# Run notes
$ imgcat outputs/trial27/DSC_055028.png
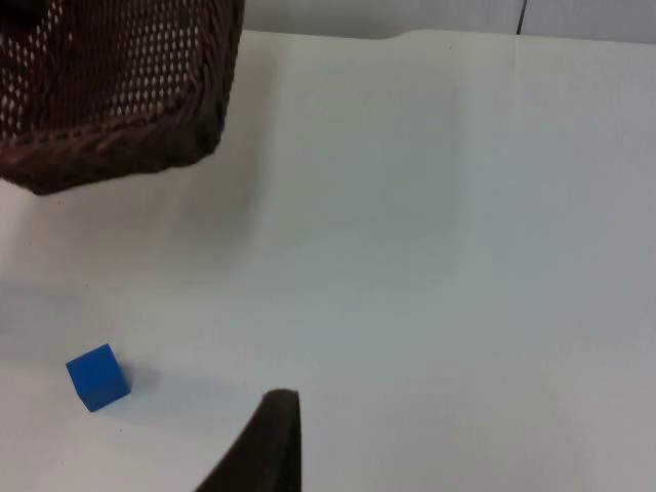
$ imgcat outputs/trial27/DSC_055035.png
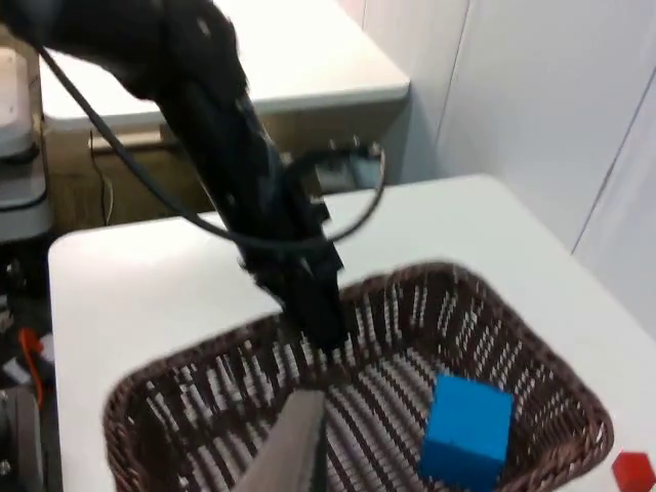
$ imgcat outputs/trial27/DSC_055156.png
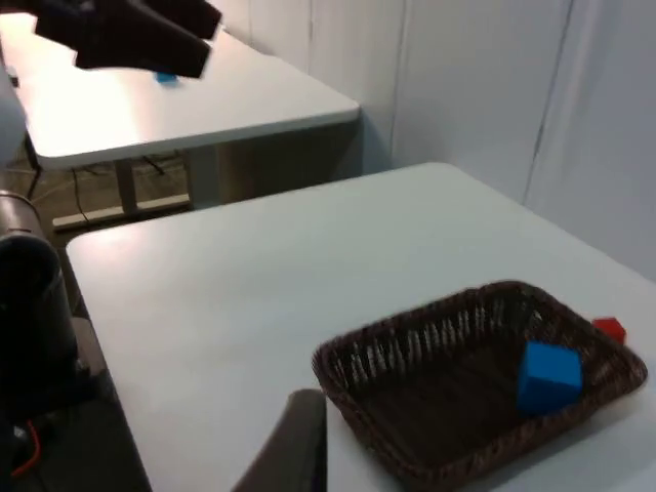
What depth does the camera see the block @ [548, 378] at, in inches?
23.5 inches
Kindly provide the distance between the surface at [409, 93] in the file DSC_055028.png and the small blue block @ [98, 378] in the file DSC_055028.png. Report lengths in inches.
16.6 inches
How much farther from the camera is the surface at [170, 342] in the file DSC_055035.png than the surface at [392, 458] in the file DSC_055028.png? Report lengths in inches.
12.1 inches
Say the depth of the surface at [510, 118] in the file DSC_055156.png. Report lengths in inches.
40.0 inches
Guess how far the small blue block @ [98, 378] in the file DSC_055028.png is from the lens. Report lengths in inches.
15.9 inches
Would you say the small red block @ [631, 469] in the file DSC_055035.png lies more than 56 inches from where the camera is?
nope
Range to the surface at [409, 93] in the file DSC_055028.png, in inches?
25.6 inches
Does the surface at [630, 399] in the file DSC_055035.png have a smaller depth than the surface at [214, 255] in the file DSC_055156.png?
yep
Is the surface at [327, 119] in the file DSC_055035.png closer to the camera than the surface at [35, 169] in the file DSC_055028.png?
nope
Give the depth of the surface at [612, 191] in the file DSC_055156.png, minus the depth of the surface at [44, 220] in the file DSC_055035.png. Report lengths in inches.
-32.1 inches
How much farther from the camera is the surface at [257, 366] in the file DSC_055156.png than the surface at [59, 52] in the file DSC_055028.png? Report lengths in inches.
8.2 inches
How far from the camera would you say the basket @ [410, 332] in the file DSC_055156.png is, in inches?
26.2 inches
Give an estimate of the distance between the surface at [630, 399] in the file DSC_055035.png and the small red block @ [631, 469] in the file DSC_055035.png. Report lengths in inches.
4.7 inches
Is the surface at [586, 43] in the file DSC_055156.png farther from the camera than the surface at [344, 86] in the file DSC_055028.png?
yep
